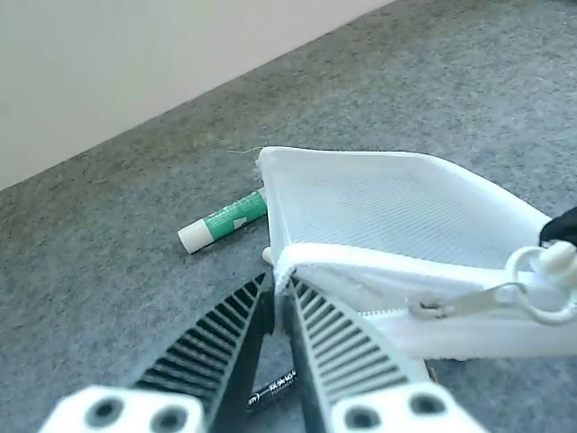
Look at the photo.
**How far from the camera would you say the dark pen at <273, 391> is in centimeters?**
24

**Give me the depth of the surface at <336, 360>. (in centimeters)**
9

**depth check: the surface at <303, 347> beyond the surface at <48, 77>?**
no

**The surface at <282, 21> is how far from the camera in centimeters?**
50

**which is deeper the surface at <171, 40> or the surface at <147, 262>**
surface at <171, 40>

